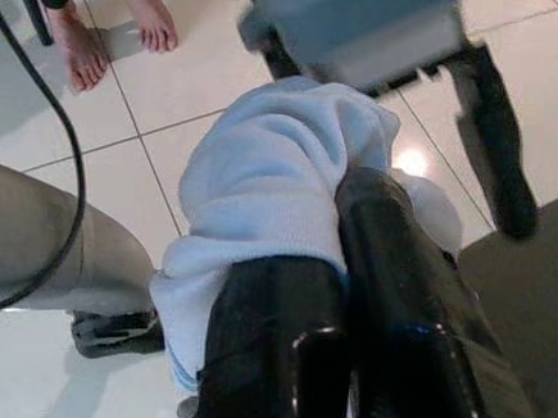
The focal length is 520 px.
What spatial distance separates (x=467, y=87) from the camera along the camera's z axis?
0.165m

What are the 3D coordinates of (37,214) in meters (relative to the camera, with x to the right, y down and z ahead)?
(-0.152, 0.004, 0.335)

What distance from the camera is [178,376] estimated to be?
0.086 m

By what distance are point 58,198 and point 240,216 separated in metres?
0.325

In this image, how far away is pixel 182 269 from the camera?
0.078 metres

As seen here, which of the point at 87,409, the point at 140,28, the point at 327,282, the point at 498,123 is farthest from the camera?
the point at 140,28

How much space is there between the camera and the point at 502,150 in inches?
7.11

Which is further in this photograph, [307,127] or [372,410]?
[307,127]

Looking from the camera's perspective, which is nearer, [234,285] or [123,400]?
[234,285]

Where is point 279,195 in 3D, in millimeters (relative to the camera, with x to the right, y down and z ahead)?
(0, -2, 76)

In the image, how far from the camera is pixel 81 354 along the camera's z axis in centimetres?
83.8

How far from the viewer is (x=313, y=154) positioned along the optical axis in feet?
0.304

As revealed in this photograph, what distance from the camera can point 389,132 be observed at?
0.116 m

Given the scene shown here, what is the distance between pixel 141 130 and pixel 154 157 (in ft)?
0.227

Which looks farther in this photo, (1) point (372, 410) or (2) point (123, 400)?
(2) point (123, 400)

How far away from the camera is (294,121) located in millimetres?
97

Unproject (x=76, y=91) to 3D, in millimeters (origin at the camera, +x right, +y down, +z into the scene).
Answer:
(-406, -235, 1066)

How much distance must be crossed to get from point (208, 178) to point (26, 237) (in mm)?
269

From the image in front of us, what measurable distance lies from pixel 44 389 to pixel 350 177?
2.843 ft

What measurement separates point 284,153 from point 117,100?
41.23 inches

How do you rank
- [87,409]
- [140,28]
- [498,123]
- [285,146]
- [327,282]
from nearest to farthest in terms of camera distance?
[327,282], [285,146], [498,123], [87,409], [140,28]

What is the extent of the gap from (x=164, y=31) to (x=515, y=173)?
1.040 m

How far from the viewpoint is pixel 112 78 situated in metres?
1.085
